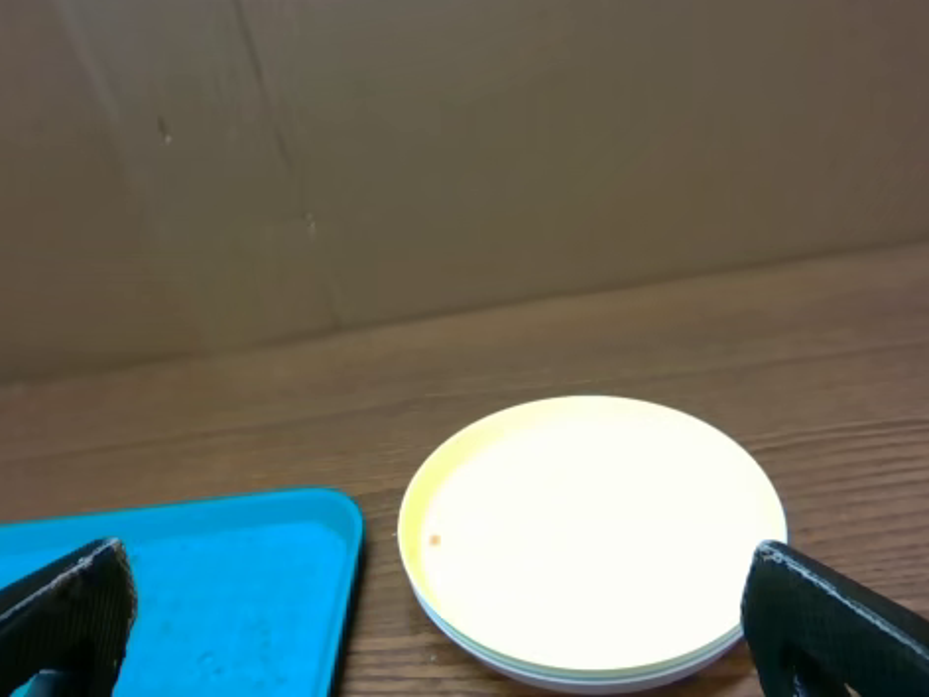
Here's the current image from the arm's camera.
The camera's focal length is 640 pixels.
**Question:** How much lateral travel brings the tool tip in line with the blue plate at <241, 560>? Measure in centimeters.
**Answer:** 11.5cm left.

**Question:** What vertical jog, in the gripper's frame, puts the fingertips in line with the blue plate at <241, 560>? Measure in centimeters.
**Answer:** 20.1cm down.

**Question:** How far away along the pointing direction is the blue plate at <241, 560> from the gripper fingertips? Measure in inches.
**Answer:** 8.4in.

